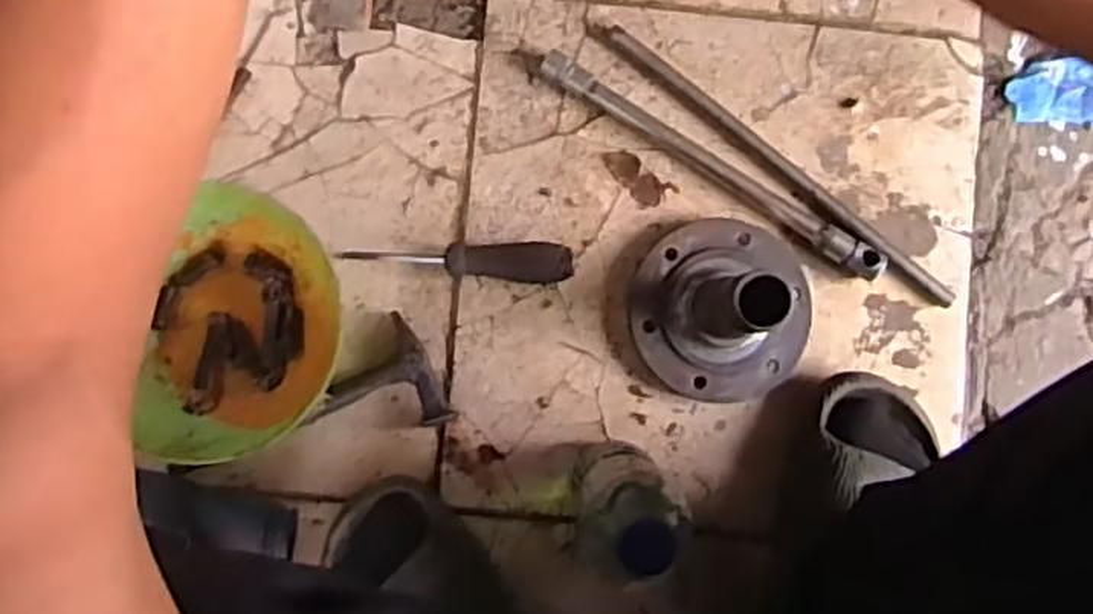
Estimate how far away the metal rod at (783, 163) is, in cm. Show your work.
Edge pixels: (605, 28), (953, 303)
Actual size parallel to the image plane ~ 34.5 cm
Size in the image = sqrt((953 - 605)**2 + (303 - 28)**2) = 444 px
Focal length ~ 920 px
Depth = focal length * actual size / size in the image = 920 * 34.5 / 444 = 71.5 cm
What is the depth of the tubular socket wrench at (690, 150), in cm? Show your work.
Edge pixels: (535, 56), (881, 274)
Actual size parallel to the image plane ~ 31.6 cm
Size in the image = sqrt((881 - 535)**2 + (274 - 56)**2) = 409 px
Depth = focal length * actual size / size in the image = 920 * 31.6 / 409 = 71.1 cm
